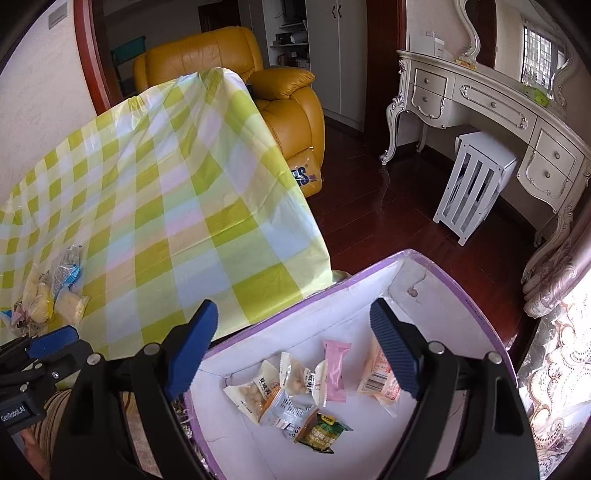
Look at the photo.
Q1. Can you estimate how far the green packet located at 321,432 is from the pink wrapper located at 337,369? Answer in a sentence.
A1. The green packet located at 321,432 lies at a distance from the pink wrapper located at 337,369 of about 89 millimeters.

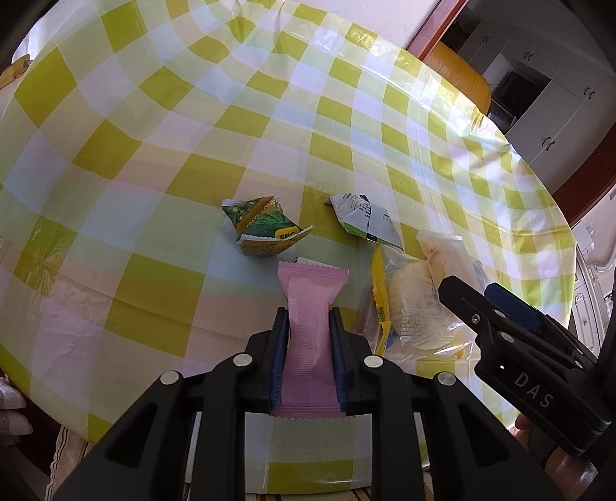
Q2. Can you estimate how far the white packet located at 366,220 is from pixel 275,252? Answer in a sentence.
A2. The white packet located at 366,220 lies at a distance from pixel 275,252 of about 72 millimeters.

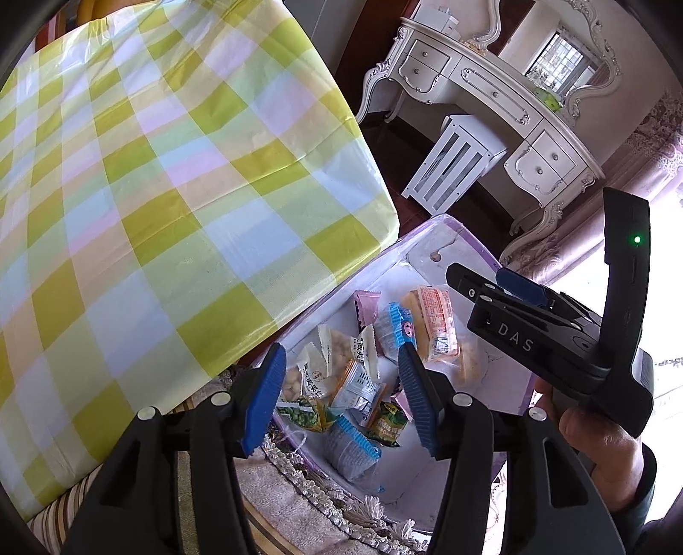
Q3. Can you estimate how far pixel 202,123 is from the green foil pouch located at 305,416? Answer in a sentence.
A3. Pixel 202,123 lies at a distance from the green foil pouch located at 305,416 of about 323 millimeters.

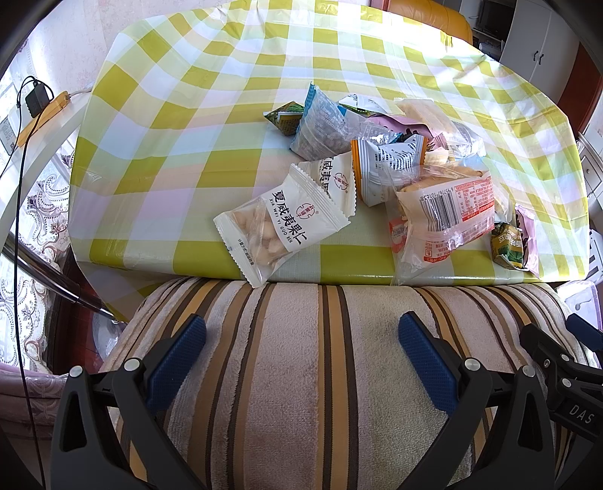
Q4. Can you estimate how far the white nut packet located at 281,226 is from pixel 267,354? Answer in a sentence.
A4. The white nut packet located at 281,226 lies at a distance from pixel 267,354 of about 83 millimeters.

